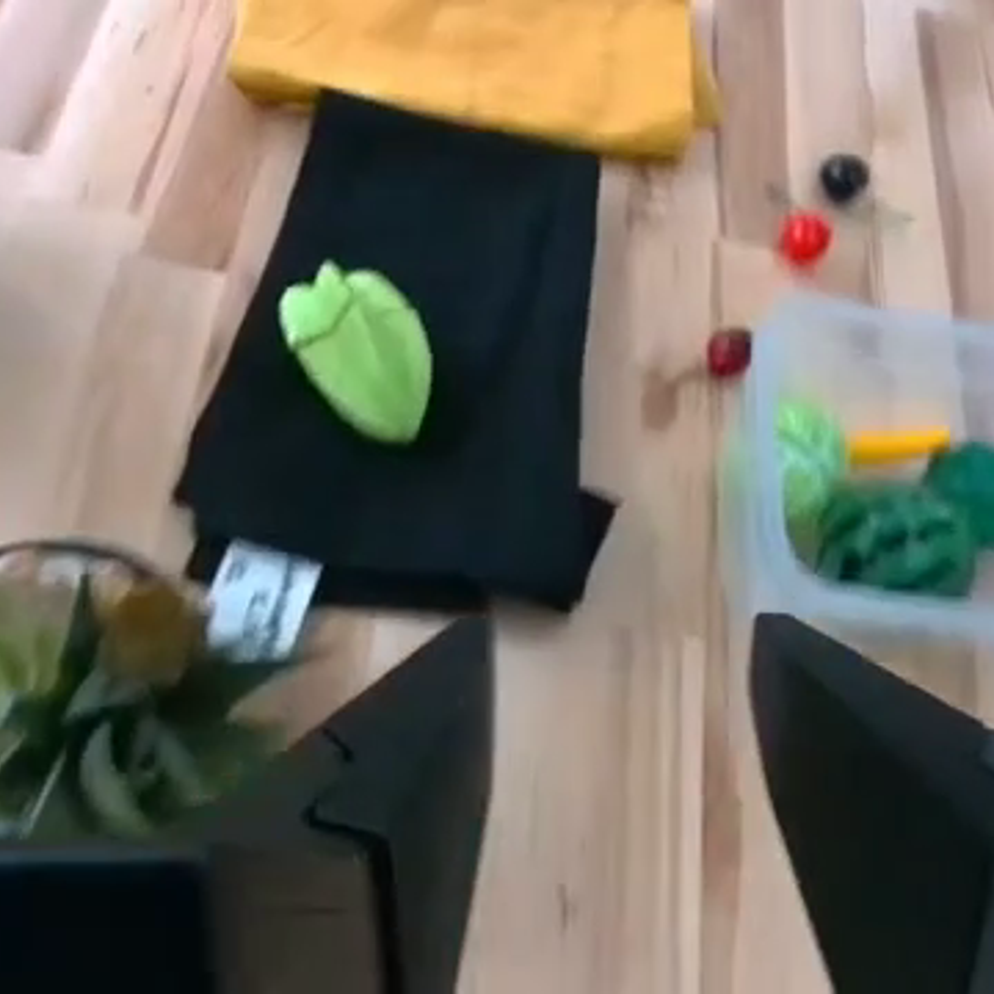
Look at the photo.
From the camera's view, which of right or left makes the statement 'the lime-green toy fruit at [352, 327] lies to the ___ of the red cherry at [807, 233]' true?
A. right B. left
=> B. left
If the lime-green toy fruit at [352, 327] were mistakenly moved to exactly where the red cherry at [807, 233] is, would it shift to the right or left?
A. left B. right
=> B. right
